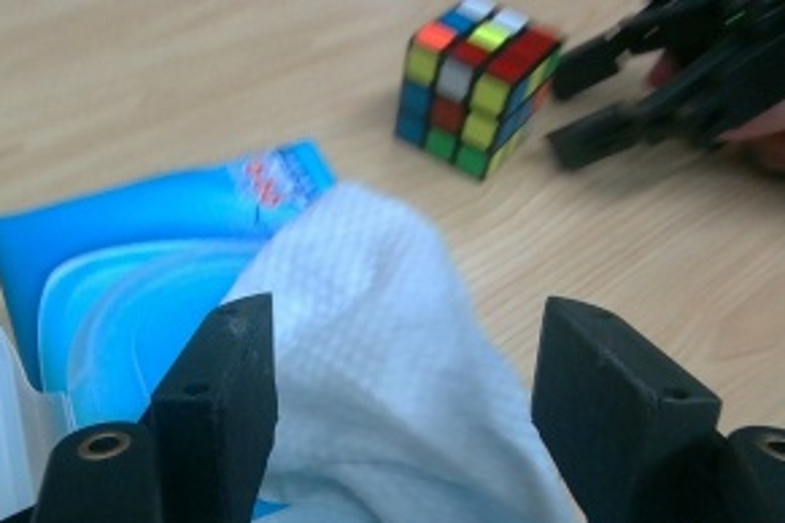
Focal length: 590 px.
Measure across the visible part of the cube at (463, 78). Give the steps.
Real size ≈ 7.0 cm
Edges: (408, 49), (533, 114)
Apparent size = √((533 - 408)² + (114 - 49)²) = 141 px
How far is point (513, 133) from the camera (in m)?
0.293
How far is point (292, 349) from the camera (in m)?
0.125
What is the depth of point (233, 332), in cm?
8.9
